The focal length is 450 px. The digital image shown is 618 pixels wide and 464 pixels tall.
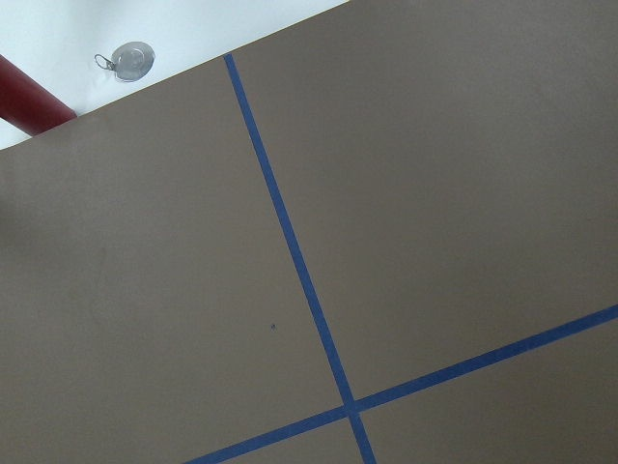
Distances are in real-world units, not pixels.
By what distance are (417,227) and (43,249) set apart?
1.316 ft

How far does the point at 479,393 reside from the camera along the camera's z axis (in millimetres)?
385

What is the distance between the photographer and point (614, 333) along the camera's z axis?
37.8cm

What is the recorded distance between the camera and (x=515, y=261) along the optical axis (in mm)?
406

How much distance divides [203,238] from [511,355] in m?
0.31

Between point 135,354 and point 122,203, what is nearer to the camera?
point 135,354

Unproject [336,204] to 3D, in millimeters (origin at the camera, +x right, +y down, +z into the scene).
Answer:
(27, -29, 448)

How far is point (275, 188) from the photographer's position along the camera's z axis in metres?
0.46

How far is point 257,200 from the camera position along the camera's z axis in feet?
1.52

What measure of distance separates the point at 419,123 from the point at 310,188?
129 mm

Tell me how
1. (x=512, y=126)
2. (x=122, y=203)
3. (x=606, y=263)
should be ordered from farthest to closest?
(x=122, y=203) > (x=512, y=126) > (x=606, y=263)

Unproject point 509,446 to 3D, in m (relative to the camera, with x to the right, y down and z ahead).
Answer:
(0.167, 0.176, 0.372)

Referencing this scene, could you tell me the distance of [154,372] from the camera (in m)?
0.44

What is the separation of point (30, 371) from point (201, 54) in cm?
44.3

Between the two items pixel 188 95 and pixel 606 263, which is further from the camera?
pixel 188 95

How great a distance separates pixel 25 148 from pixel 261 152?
29.0cm

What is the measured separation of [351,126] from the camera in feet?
1.53

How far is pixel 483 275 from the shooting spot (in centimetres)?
40.7

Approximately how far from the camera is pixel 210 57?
61.7cm

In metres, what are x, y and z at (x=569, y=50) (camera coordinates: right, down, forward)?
(0.259, -0.182, 0.445)

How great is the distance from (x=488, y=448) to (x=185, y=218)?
1.162ft

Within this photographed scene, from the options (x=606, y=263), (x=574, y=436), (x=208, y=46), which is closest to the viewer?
(x=574, y=436)

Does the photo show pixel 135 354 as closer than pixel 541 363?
No
